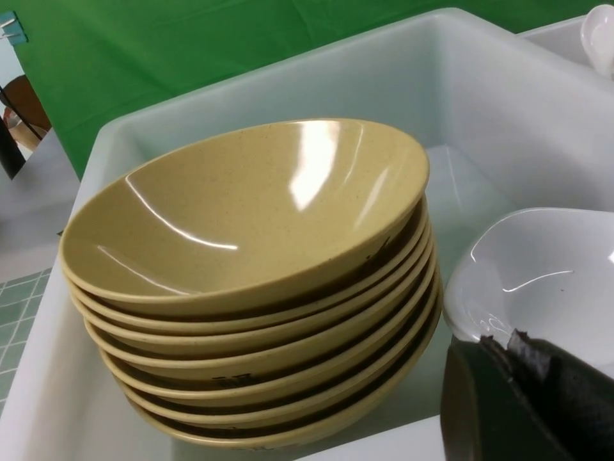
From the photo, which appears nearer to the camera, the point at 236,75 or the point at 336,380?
the point at 336,380

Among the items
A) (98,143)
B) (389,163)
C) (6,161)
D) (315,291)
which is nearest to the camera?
(315,291)

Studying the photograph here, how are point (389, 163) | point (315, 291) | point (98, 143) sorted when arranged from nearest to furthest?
point (315, 291) → point (389, 163) → point (98, 143)

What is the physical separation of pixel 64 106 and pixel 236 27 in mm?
214

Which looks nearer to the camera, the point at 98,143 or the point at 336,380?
the point at 336,380

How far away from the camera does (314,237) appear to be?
15.91 inches

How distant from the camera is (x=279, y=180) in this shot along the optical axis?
0.43m

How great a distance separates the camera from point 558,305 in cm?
32.3

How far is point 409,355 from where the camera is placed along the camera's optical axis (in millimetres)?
306

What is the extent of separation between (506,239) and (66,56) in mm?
503

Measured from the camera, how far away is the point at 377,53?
60.7cm

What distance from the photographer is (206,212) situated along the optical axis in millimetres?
423

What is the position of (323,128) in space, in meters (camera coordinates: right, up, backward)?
(0.012, 0.074, -0.421)

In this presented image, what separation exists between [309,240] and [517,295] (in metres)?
0.14

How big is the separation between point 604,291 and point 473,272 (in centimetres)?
6.8

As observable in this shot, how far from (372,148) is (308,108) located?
0.823ft

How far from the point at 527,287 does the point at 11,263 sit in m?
0.64

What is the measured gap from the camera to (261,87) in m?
0.61

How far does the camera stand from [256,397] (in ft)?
0.93

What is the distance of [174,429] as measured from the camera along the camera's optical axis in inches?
12.07

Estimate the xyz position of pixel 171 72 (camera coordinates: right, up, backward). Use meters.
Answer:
(-0.150, 0.175, -0.636)

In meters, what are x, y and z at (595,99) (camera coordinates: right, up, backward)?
(0.192, 0.087, -0.399)
